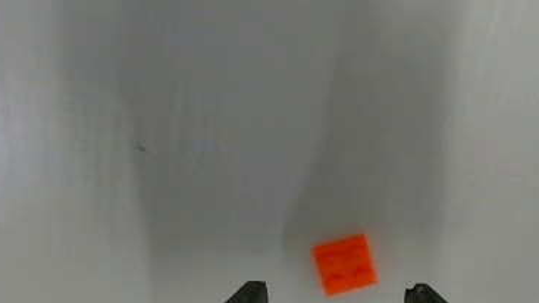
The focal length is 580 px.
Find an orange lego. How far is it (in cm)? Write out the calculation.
Pixel: (344, 265)
Edges: (318, 272), (372, 257)
Apparent span = √((372 - 318)² + (272 - 257)²) = 56 px
Physical span ≈ 1.6 cm
Depth = focal length · physical span / apparent span = 580 · 1.6 / 56 = 16.6 cm
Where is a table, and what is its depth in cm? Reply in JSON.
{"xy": [41, 78], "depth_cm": 13.6}
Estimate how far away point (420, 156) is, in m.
0.157
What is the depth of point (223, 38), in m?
0.137
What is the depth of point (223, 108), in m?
0.144
